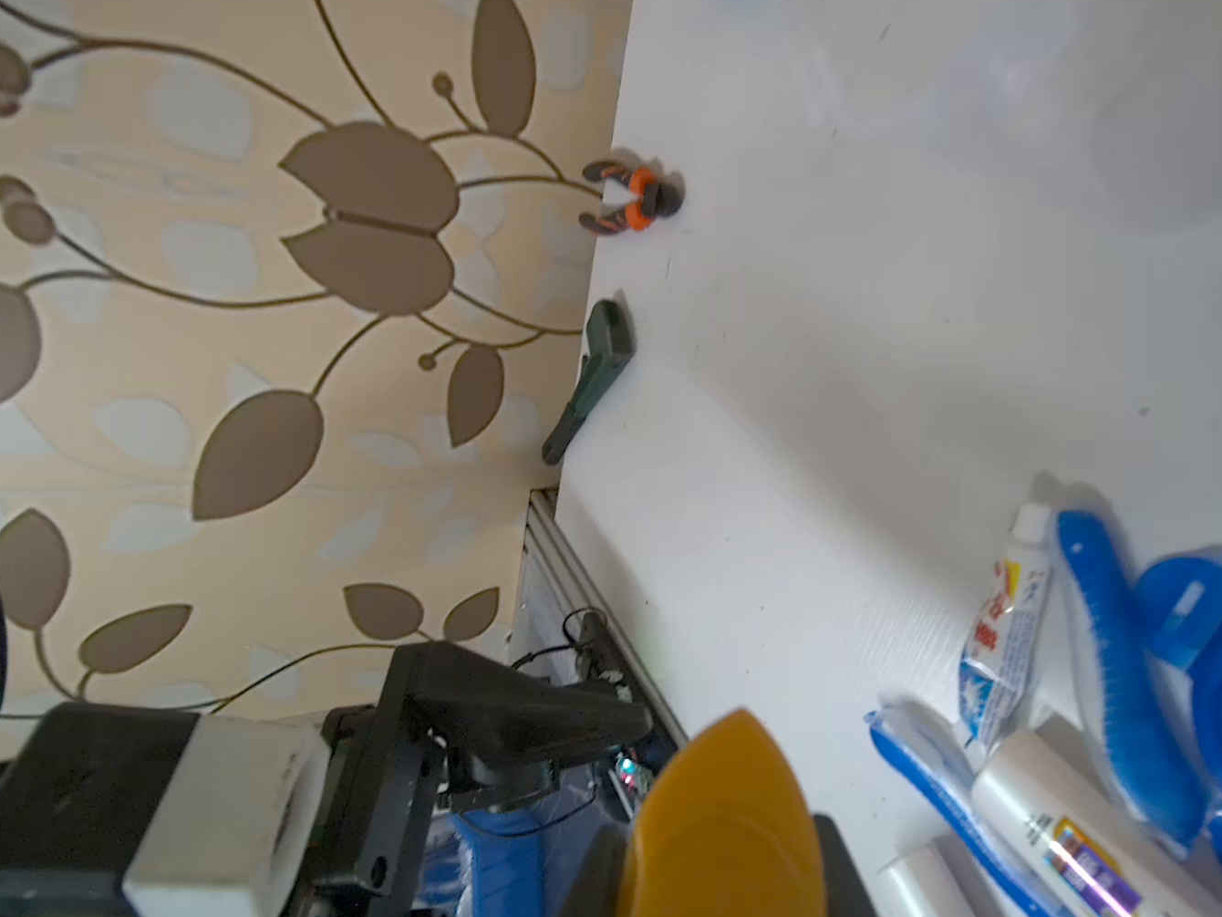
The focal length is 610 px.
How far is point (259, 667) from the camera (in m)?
0.691
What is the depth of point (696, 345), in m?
0.414
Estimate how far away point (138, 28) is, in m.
0.421
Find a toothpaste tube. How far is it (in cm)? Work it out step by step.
Position in the image: (1006, 631)
Opposite edges: (977, 768), (1026, 505)
Apparent size = √((1026 - 977)² + (768 - 505)²) = 268 px
True size ≈ 10.2 cm
Distance = focal length · true size / apparent size = 610 · 10.2 / 268 = 23.2 cm
